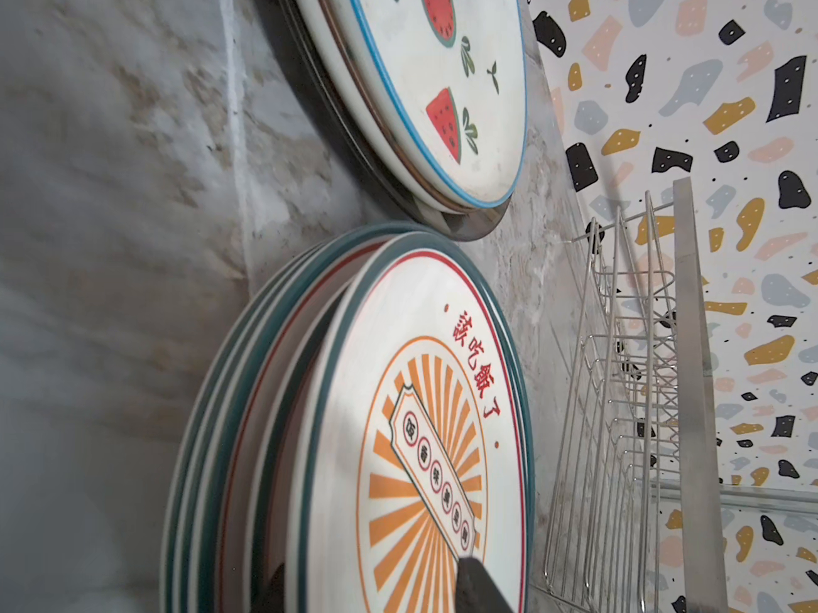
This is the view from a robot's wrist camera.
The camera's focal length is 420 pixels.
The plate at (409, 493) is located 47 millimetres from the end effector's fingertips.
